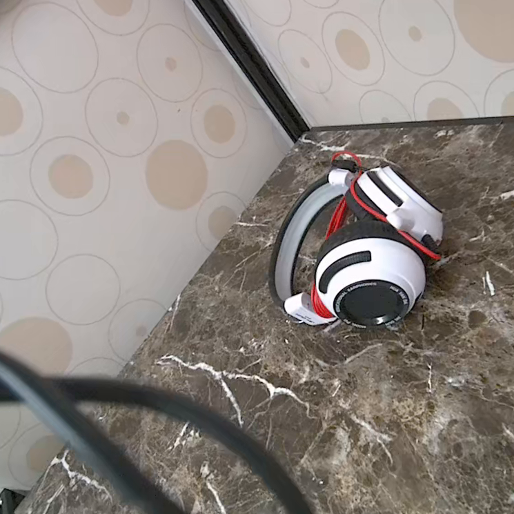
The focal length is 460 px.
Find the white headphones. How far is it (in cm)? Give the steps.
Position in the image: (366, 290)
Opposite edges: (319, 324), (395, 172)
Apparent size = sqrt((395 - 319)**2 + (324 - 172)**2) = 170 px
True size ~ 15.5 cm
Depth = focal length * true size / apparent size = 460 * 15.5 / 170 = 41.9 cm
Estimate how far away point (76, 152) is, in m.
0.669
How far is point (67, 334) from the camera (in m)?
0.711
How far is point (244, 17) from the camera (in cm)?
72.7
